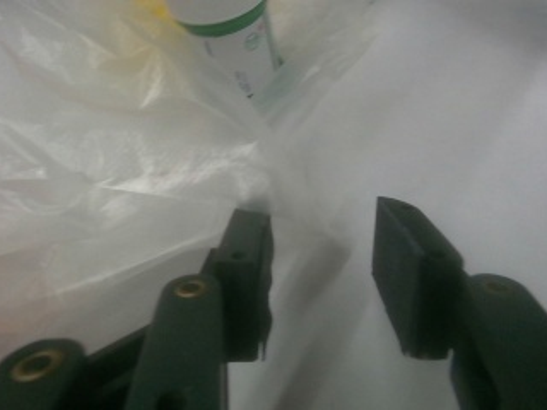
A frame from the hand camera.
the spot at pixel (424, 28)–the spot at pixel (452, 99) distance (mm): 47
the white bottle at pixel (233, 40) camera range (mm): 136
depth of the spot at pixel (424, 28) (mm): 173
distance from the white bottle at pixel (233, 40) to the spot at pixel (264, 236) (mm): 85
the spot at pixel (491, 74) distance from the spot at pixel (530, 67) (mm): 17
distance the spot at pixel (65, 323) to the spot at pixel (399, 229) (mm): 94
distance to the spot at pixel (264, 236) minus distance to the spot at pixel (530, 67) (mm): -67
